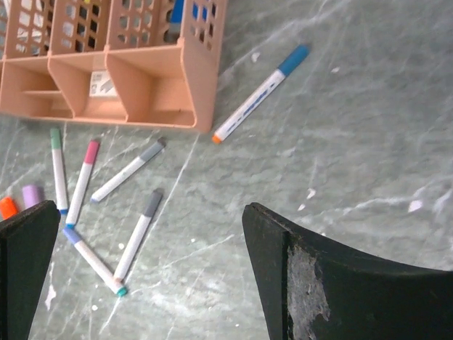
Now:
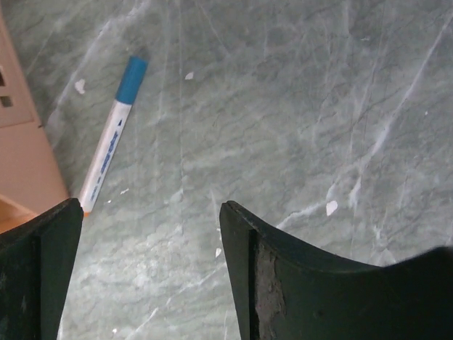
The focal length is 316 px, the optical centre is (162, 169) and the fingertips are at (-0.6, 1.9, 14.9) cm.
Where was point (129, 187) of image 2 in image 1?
[256, 134]
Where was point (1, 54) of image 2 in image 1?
[217, 20]
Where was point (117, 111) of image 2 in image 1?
[273, 76]
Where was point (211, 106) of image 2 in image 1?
[343, 95]
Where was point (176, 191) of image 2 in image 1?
[289, 148]
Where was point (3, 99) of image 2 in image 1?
[208, 44]
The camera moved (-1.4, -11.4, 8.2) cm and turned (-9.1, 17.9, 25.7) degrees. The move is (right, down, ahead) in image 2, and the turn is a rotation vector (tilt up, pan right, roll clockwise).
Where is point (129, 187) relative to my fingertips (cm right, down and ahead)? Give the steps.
Match in image 1: (256, 134)
Lens distortion: small
With the camera's turn undone = (256, 134) rotated by (9.1, -17.9, -25.7) degrees = (124, 69)
Disparity in y = 69 - 187 = -118 px
Pixels from centre = 69 - 169 = -100 px
Depth = (focal length · move down - pixels from centre · move ahead) / disparity = (316 · (-11.4) - (-100) · 8.2) / (-118) = (-3602.4 - (-820)) / (-118) = -2782.4 / (-118) = 23.6 cm
Right of the camera = (x - centre x) · depth / focal length = (129 - 162) · 23.6 / 316 = -2.5 cm
Down from the camera = (y - centre y) · depth / focal length = (187 - 169) · 23.6 / 316 = 1.3 cm
Offset = (right, down, depth) - fingertips = (-2.5, 1.3, 23.6) - (-0.6, 1.9, 14.9) = (-1.9, -0.6, 8.7) cm
Between the fingers? no
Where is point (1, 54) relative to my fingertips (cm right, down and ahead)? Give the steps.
Match in image 1: (217, 20)
Lens distortion: small
With the camera's turn undone = (217, 20) rotated by (9.1, -17.9, -25.7) degrees = (29, -39)
Disparity in y = -39 - 54 = -93 px
Pixels from centre = -39 - 169 = -208 px
Depth = (focal length · move down - pixels from centre · move ahead) / disparity = (316 · (-11.4) - (-208) · 8.2) / (-93) = (-3602.4 - (-1705.6)) / (-93) = -1896.8 / (-93) = 20.4 cm
Right of the camera ≈ -10.6 cm
Down from the camera ≈ -7.4 cm
Offset = (right, down, depth) - fingertips = (-10.6, -7.4, 20.4) - (-0.6, 1.9, 14.9) = (-10.0, -9.3, 5.5) cm
Between the fingers? no
